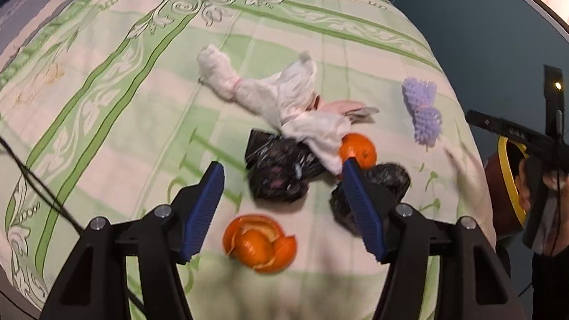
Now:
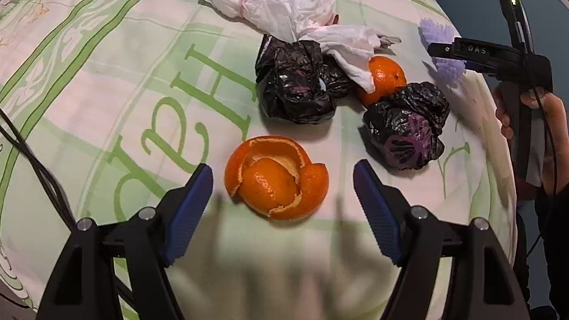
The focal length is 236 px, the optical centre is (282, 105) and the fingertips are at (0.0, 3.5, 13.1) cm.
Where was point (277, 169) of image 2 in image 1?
[260, 238]
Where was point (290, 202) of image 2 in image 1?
[267, 262]
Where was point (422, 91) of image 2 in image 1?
[381, 174]
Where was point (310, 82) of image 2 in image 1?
[286, 174]
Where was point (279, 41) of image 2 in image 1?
[264, 135]
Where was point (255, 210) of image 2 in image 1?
[244, 265]
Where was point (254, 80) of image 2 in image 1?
[244, 166]
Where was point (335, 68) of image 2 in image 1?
[310, 153]
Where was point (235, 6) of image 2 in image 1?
[229, 91]
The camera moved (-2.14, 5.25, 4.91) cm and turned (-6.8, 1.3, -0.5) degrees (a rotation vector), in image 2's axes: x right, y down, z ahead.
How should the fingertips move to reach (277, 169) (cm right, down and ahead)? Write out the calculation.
In image 1: (260, 238)
Lens distortion: too large to triangulate
Estimated depth ≈ 13.4 cm
Right of the camera ≈ -0.3 cm
Down from the camera ≈ 3.8 cm
Offset = (right, down, depth) − fingertips = (-0.3, 3.8, 13.4) − (0.0, 3.5, 13.1) = (-0.3, 0.3, 0.3) cm
Between the fingers? yes
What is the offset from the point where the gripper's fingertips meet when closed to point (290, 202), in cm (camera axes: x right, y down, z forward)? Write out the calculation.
In image 1: (267, 262)
Lens distortion: too large to triangulate
Estimated depth ≈ 12.4 cm
Right of the camera ≈ 0.4 cm
Down from the camera ≈ 5.4 cm
Offset = (right, down, depth) − fingertips = (0.4, 5.4, 12.4) − (0.0, 3.5, 13.1) = (0.4, 1.9, -0.7) cm
Between the fingers? maybe
